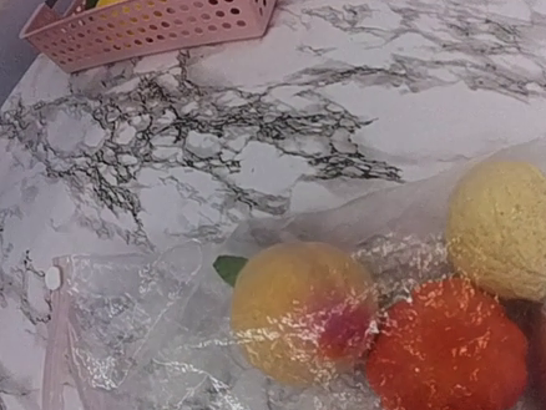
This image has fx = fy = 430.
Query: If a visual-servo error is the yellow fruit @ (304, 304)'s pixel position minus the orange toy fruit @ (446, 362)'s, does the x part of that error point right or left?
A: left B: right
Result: A
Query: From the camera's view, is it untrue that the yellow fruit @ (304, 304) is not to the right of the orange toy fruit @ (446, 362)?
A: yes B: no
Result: B
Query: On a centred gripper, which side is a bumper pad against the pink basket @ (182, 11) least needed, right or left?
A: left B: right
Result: B
